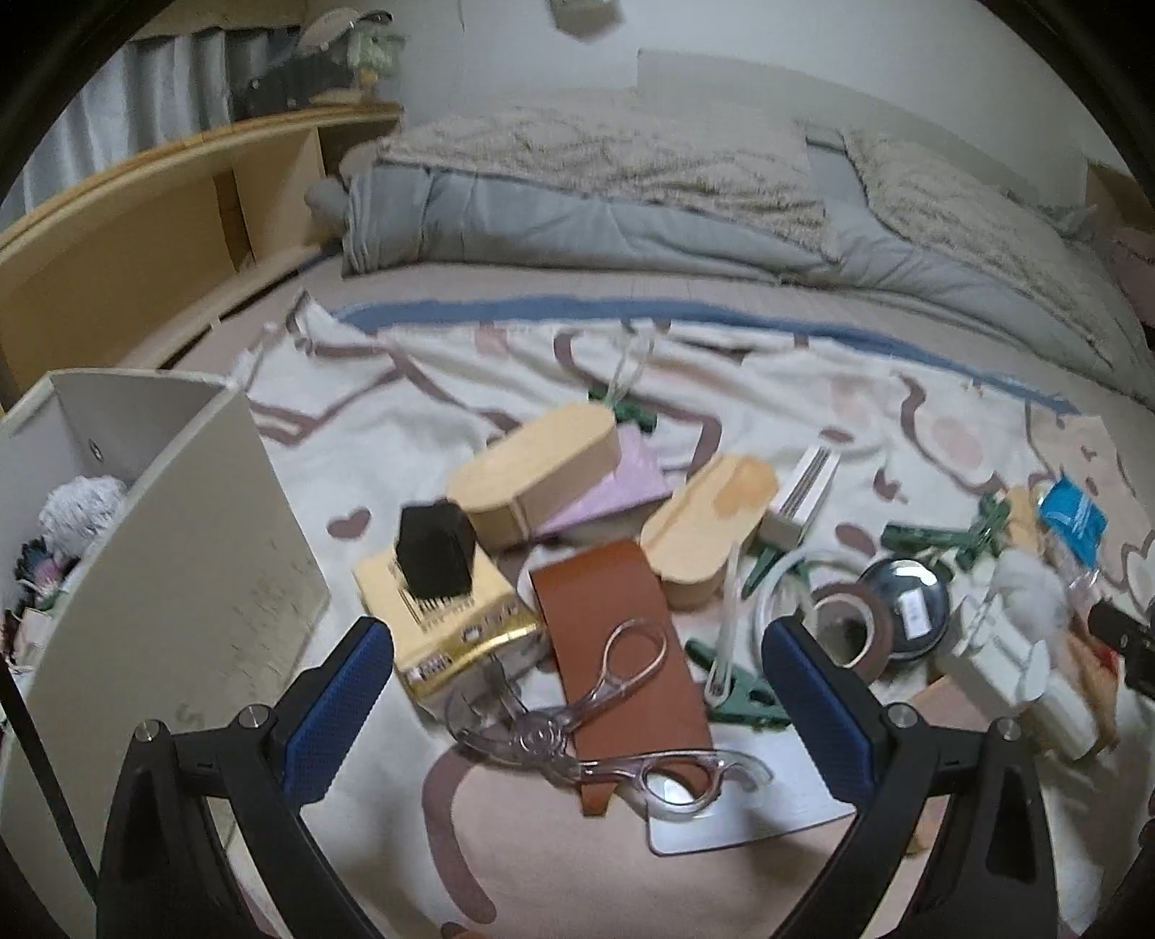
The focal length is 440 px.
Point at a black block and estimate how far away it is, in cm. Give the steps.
Pixel: (434, 553)
Edge pixels: (427, 503), (446, 601)
Apparent span = √((446 - 427)² + (601 - 503)²) = 100 px
Actual span ≈ 3.8 cm
Distance = focal length × actual span / apparent span = 440 × 3.8 / 100 = 16.7 cm
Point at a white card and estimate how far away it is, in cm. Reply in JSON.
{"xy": [780, 810], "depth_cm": 11.1}
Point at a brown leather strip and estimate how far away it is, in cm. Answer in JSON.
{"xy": [621, 651], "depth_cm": 14.6}
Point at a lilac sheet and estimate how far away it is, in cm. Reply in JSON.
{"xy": [614, 485], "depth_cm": 20.7}
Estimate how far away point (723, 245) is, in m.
0.497
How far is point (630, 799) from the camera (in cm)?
12.0
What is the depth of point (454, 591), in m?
0.157
